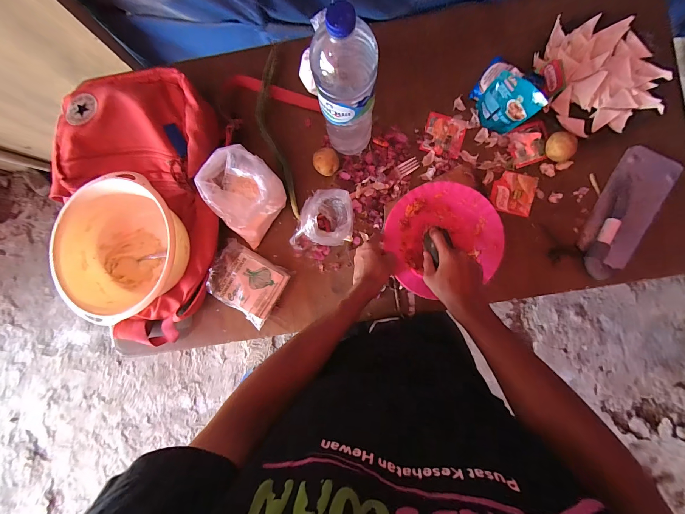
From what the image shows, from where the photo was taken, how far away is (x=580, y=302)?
133.0 cm

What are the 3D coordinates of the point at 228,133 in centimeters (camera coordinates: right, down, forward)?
(-22.3, -24.1, 59.2)

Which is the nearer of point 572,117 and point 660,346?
point 572,117

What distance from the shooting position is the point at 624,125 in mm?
575

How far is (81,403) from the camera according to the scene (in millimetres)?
1429

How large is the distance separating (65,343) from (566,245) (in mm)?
1990

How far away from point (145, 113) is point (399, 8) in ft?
2.497

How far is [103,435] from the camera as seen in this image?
1.431 metres

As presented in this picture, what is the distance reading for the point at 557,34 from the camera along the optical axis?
578 mm

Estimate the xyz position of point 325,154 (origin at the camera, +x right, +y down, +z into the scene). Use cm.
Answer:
(-3.4, -20.0, 59.0)

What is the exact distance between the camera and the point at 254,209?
0.527m

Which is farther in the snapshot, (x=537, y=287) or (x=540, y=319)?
(x=540, y=319)

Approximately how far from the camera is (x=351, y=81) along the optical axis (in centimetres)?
38.0

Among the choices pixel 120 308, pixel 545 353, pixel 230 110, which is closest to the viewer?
pixel 120 308

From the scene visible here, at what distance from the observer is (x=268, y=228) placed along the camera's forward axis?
627mm

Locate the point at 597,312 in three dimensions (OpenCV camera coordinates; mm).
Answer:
(1122, 244, 1330)

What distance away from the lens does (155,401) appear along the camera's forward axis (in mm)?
1422

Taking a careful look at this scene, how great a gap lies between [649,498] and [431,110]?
0.623 meters

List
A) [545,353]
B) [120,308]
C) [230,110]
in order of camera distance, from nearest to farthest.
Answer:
[120,308] → [230,110] → [545,353]

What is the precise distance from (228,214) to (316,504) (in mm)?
449

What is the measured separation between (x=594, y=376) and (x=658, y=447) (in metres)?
0.388

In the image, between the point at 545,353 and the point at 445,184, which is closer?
the point at 445,184

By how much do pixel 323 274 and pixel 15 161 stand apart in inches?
66.00
